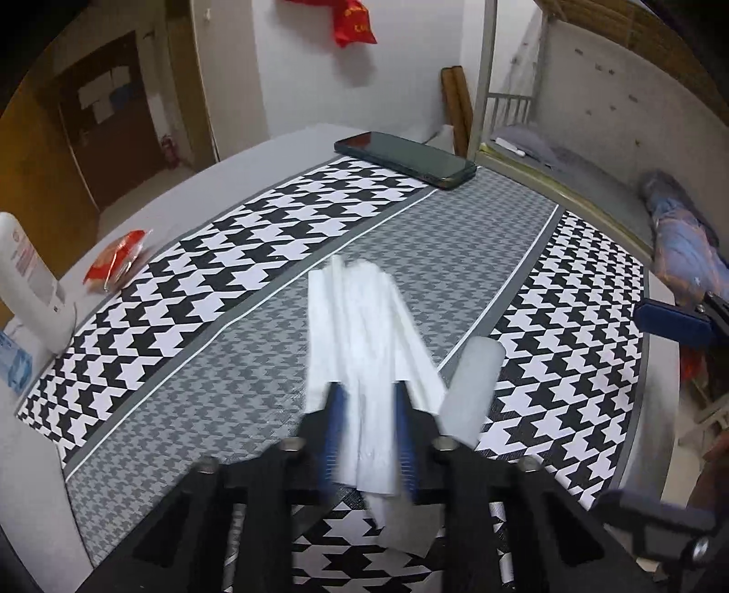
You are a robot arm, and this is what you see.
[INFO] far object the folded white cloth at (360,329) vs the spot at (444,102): The spot at (444,102).
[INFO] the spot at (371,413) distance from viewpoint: 4.6 inches.
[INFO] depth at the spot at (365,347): 5.4 inches.
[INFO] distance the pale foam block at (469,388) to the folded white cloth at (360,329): 2.4 inches.
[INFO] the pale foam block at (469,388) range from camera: 4.9 inches.
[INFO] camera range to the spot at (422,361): 5.3 inches.
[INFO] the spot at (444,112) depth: 64.6 inches.
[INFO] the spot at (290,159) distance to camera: 11.8 inches.
